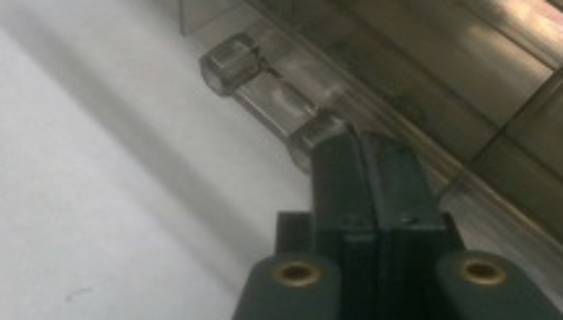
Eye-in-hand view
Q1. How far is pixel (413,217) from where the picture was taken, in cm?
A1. Roughly 7.7 cm.

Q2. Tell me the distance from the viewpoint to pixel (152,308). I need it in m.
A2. Roughly 0.144 m.

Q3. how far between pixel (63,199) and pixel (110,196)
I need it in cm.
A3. Roughly 1.2 cm.

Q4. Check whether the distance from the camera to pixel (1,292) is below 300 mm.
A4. Yes.

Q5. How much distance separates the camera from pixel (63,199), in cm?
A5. Roughly 15.6 cm.

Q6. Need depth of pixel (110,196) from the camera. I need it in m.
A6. Roughly 0.157 m.

